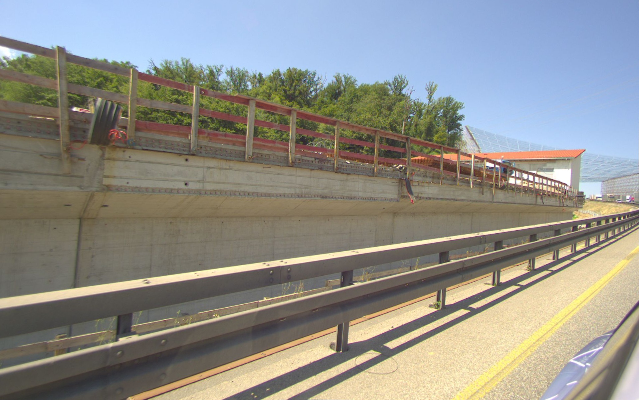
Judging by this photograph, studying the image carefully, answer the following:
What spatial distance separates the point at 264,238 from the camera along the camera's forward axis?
387 inches

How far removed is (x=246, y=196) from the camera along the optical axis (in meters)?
8.30

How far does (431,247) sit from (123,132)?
579 inches

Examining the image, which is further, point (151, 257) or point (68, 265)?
point (151, 257)

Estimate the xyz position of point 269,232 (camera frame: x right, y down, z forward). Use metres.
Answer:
(-1.37, 1.04, 9.96)

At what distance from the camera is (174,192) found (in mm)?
7053

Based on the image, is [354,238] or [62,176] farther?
[354,238]

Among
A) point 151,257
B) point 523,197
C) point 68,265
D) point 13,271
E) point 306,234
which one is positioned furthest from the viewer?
point 523,197

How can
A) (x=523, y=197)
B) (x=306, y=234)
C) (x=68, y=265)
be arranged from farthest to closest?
(x=523, y=197) > (x=306, y=234) > (x=68, y=265)

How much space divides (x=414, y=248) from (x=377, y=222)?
340 centimetres

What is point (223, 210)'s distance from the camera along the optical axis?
8.59 meters

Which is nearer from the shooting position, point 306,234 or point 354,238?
point 306,234

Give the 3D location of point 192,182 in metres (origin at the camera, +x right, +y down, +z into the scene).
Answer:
(-2.73, -0.29, 7.34)

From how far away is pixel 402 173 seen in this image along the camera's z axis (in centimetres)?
1286

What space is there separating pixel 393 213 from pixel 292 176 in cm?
680

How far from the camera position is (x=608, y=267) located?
7408 mm

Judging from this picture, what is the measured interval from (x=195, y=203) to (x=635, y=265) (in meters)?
10.4

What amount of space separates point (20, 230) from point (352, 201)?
8.40m

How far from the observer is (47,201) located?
5994 millimetres

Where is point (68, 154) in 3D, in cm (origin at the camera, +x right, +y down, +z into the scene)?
(-423, -69, 566)

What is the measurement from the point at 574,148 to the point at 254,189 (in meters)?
55.0

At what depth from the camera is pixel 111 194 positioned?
6.41 metres

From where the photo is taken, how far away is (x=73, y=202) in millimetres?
6262
